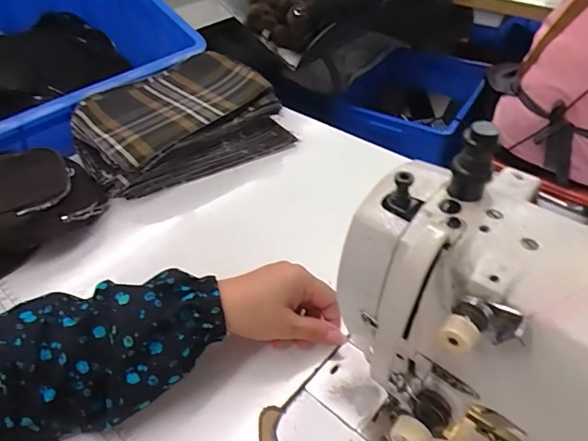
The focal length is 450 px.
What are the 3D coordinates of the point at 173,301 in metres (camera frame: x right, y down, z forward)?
(-0.098, 0.065, 0.358)

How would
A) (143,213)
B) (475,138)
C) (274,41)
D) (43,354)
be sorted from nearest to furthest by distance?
1. (475,138)
2. (43,354)
3. (143,213)
4. (274,41)

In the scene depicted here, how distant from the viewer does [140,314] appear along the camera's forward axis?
0.346 metres

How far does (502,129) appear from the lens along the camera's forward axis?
3.421 ft

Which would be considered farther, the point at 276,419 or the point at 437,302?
the point at 276,419

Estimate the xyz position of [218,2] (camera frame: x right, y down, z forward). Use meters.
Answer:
(-0.187, -0.539, 1.103)

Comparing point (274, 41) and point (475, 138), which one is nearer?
point (475, 138)

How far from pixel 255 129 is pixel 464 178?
0.448 metres

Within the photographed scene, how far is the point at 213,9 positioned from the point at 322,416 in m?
0.989

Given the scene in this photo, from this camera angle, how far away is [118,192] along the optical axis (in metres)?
0.561

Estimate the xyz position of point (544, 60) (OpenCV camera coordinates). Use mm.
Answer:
(520, -333, 952)

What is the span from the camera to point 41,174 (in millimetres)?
516

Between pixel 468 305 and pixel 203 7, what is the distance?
3.531 ft

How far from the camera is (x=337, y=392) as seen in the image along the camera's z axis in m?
0.394

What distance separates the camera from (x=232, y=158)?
0.628 m

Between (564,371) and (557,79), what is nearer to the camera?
(564,371)

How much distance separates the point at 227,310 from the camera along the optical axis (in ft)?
1.248

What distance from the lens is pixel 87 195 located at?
52.2cm

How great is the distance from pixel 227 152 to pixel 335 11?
0.638 metres

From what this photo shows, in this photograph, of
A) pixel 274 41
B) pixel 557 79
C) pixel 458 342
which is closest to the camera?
pixel 458 342

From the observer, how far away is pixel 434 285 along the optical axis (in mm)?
220

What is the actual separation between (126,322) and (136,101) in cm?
36.9

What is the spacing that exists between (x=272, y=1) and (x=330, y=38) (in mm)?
184
